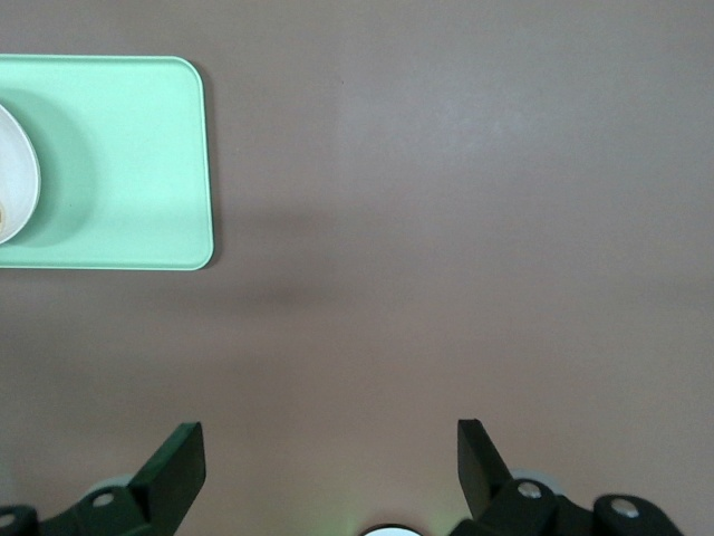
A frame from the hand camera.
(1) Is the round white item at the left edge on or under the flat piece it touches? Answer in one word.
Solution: On
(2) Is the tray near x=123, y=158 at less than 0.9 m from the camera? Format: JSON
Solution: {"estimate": true}
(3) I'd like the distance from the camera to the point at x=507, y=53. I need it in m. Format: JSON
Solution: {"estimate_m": 0.513}
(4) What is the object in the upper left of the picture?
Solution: It is a mint-green tray with rounded corners.
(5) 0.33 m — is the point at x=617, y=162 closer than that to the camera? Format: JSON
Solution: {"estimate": false}
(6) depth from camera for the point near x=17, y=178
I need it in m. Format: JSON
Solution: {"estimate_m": 0.558}
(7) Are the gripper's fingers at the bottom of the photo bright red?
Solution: No, they're black.
